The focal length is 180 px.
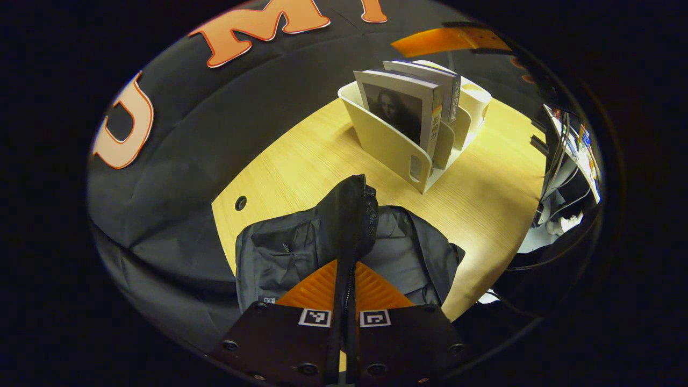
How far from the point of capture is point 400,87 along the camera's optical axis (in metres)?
0.189

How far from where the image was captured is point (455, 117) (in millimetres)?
251

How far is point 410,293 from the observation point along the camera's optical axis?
0.225 meters

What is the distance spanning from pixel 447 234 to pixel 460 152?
0.241 meters

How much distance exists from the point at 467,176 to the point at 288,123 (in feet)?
1.943

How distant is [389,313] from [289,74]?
600mm

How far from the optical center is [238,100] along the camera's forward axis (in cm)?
34.0

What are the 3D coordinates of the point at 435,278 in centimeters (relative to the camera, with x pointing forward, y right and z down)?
(22.5, 15.1, 15.1)

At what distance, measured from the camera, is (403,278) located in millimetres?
239

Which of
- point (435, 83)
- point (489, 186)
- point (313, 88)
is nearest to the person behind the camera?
point (435, 83)

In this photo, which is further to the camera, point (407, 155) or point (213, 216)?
point (213, 216)

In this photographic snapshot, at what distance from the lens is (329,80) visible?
1.571ft

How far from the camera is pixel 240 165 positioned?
549 mm

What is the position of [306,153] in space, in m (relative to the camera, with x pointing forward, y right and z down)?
(0.500, -0.111, -0.152)

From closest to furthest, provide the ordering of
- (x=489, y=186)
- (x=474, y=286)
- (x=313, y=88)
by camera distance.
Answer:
(x=474, y=286) → (x=489, y=186) → (x=313, y=88)

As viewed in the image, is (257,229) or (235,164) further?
(235,164)

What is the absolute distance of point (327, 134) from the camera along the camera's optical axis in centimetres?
51.1

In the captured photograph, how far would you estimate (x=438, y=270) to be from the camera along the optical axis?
23.1 centimetres

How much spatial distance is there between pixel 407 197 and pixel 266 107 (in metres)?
0.499

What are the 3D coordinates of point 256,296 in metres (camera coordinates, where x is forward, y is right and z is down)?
(0.258, -0.172, 0.225)

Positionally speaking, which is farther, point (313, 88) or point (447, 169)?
point (313, 88)

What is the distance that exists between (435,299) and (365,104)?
43.5 centimetres

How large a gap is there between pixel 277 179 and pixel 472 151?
568 mm
